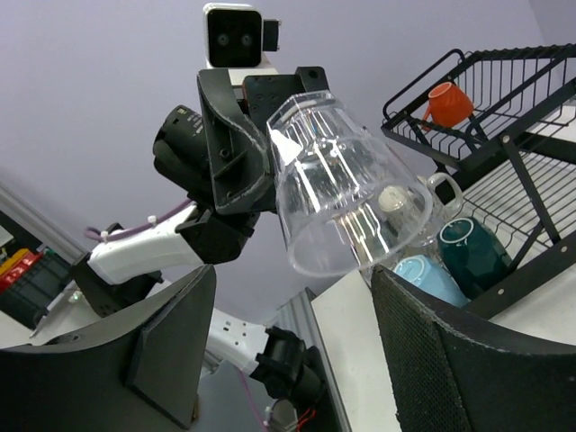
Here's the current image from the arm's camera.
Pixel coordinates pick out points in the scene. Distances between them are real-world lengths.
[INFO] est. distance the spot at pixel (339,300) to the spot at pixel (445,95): 0.443 m.
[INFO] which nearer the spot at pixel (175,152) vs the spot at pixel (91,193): The spot at pixel (175,152).
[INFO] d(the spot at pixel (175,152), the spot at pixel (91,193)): 0.496 m.
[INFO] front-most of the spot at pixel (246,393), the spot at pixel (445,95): The spot at pixel (445,95).
